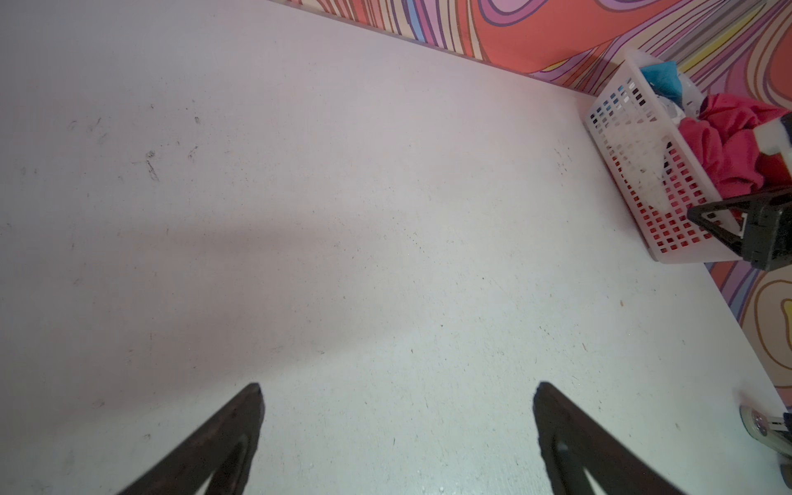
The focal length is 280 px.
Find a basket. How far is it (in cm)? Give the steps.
Position in the image: (661, 177)
Endpoints: (615, 72), (697, 261)
Size in pixels = √((697 − 615)² + (261 − 72)²) = 206 px
Actual size ≈ 30.2 cm
Depth = focal length × actual size / size in pixels = 280 × 30.2 / 206 = 41.0 cm
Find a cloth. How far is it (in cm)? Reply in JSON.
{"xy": [719, 136], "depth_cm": 37.9}
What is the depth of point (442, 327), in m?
0.244
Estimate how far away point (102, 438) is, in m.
0.140
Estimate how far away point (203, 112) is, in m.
0.227
